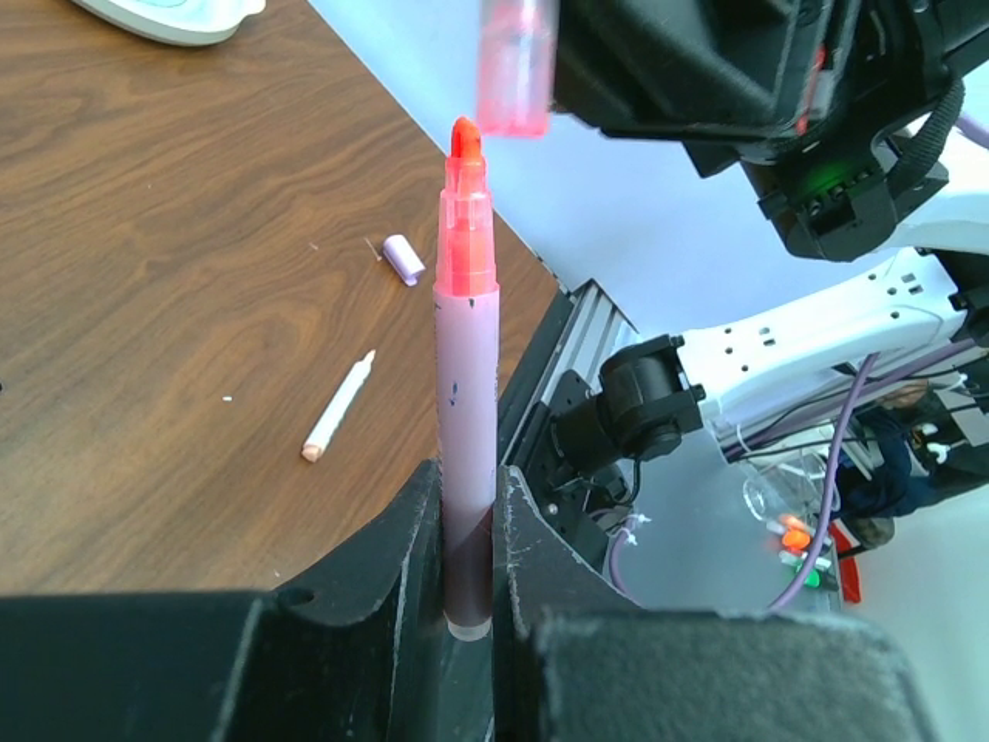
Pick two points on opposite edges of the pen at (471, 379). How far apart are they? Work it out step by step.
Actual span ≈ 1.0 cm
Endpoints: (438, 379), (496, 379)
Span in the image = 496 − 438 = 58 px
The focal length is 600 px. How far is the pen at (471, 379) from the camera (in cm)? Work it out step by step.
Distance from the camera = focal length × actual span / span in the image = 600 × 1.0 / 58 = 10.3 cm
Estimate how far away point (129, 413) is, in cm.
32.6
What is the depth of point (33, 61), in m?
0.386
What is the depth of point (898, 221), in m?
0.275
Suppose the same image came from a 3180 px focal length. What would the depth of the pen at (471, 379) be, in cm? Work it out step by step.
Distance from the camera = focal length × actual span / span in the image = 3180 × 1.0 / 58 = 54.8 cm
